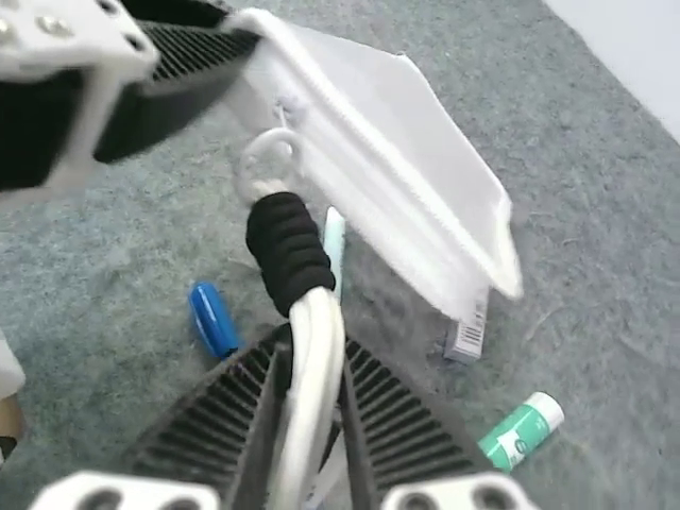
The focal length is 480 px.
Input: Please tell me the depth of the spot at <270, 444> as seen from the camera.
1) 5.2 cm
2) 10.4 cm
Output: 2) 10.4 cm
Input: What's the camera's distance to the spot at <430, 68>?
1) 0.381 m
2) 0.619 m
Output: 1) 0.381 m
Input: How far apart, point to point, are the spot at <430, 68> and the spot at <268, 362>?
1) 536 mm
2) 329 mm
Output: 2) 329 mm
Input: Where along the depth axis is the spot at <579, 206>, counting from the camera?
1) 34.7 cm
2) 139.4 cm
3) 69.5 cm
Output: 1) 34.7 cm
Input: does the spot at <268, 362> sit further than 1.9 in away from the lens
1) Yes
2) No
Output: 1) Yes
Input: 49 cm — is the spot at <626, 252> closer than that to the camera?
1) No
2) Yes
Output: 2) Yes
